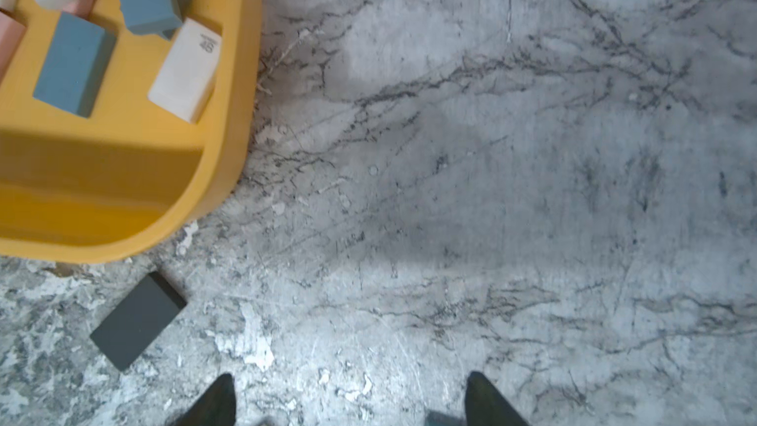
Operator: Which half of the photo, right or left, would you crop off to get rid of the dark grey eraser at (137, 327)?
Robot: left
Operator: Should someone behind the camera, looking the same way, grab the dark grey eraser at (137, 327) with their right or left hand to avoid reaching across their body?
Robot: left
